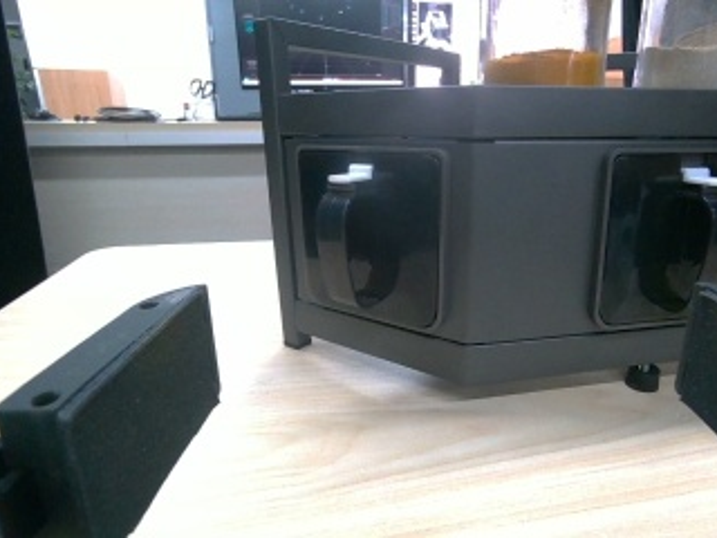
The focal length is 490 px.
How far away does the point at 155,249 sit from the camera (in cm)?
50.7

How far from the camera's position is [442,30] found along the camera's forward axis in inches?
70.43

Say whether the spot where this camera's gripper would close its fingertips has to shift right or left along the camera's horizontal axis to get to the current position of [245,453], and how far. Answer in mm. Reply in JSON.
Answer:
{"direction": "left", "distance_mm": 63}

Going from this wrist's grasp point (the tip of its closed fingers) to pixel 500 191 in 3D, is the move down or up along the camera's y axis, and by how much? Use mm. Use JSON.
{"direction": "up", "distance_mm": 39}

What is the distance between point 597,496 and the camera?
161 millimetres

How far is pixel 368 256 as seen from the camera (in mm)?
216

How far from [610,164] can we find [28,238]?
120.7 cm

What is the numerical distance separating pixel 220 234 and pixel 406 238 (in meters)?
1.465

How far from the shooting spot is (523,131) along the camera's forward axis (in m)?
0.187

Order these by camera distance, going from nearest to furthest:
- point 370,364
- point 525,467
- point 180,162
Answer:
point 525,467 → point 370,364 → point 180,162

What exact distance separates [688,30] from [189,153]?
57.69 inches

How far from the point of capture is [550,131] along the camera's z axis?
18.9 centimetres

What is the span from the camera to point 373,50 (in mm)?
305

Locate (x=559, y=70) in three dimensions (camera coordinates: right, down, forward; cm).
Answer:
(9.3, -9.2, 21.7)

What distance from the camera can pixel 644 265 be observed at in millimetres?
206

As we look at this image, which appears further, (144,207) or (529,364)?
(144,207)

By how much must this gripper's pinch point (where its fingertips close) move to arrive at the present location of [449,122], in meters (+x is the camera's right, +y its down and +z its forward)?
(0.017, -0.065, 0.077)

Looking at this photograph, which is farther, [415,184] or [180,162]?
[180,162]

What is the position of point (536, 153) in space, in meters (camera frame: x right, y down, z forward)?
(0.071, -0.046, 0.189)

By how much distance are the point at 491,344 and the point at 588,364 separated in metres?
0.051

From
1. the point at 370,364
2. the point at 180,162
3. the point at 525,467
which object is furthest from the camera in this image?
the point at 180,162

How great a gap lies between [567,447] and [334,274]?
4.62 inches

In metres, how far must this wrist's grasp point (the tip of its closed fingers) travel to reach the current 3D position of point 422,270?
0.099

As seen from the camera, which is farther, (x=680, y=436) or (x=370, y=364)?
(x=370, y=364)

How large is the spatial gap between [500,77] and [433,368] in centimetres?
14.4

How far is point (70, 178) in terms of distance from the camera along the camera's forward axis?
58.27 inches

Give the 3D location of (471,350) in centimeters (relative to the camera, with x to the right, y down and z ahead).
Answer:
(4.9, 3.5, 20.8)
